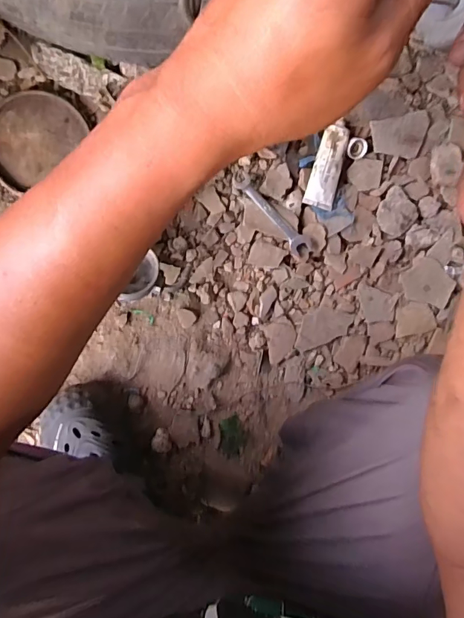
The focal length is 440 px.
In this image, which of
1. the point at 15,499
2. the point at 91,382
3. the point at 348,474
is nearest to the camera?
the point at 15,499

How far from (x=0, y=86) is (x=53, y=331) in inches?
21.45

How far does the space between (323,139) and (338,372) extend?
1.138 ft

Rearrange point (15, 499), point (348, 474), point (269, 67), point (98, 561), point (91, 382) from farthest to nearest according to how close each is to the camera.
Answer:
point (91, 382) > point (348, 474) > point (98, 561) > point (15, 499) > point (269, 67)

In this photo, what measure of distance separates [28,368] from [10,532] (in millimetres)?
130

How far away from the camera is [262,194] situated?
0.642 meters

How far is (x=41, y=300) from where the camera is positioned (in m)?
0.178

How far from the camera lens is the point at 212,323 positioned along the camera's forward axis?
2.167 ft

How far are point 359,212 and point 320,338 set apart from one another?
0.660 feet

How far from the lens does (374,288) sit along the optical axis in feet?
2.250

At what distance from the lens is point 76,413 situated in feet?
1.927

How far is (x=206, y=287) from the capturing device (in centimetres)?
65.0

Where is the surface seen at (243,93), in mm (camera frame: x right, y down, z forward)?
(4, -76, 156)

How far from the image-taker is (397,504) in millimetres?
327

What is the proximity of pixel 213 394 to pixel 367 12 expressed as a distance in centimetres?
57.6

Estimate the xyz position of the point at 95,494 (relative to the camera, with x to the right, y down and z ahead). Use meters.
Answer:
(-0.098, 0.133, 0.317)

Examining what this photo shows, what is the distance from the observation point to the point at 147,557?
347 millimetres

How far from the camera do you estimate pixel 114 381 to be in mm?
643

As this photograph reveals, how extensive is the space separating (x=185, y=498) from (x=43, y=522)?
1.374ft

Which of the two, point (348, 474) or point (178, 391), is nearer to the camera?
point (348, 474)

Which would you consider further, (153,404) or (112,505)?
(153,404)

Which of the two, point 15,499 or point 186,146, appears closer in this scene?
point 186,146

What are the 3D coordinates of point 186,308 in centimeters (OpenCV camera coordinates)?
(-6.7, 0.0, 65.3)
